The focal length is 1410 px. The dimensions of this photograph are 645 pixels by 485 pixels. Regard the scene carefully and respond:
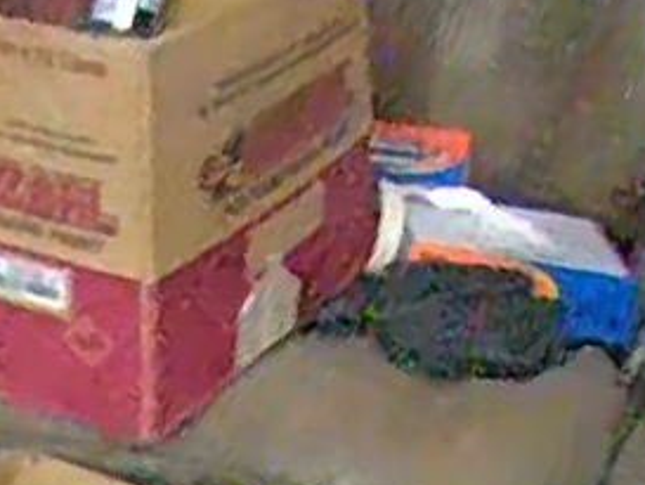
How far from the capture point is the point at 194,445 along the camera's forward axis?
95.2 centimetres

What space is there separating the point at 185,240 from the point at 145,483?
6.96 inches

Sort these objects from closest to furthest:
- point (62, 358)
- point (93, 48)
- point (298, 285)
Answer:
point (93, 48), point (62, 358), point (298, 285)

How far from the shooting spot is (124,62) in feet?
2.719

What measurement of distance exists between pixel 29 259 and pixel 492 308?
0.397 metres

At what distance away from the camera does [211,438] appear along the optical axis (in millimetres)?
944

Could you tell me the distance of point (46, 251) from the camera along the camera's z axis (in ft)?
2.926

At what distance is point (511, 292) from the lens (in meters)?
1.123

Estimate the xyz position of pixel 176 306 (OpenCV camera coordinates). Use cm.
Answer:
(-9.1, 4.0, 89.0)

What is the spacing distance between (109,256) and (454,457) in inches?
13.04

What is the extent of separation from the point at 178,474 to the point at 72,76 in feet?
0.935

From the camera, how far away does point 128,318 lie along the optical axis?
2.935 feet

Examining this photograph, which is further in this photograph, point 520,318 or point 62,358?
point 520,318

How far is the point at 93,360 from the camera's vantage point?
3.034ft

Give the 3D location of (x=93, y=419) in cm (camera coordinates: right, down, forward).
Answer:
(-15.4, 11.9, 96.0)

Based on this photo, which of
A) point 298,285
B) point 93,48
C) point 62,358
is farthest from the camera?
point 298,285

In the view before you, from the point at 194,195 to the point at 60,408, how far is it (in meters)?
0.185

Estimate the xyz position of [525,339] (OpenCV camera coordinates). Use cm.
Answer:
(16.2, 7.8, 112.5)

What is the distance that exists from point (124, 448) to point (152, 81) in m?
0.271

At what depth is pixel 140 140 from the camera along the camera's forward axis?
0.835 metres

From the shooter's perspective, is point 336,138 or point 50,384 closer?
point 50,384

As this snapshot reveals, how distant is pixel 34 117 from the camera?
0.860m

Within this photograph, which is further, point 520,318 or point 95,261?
point 520,318
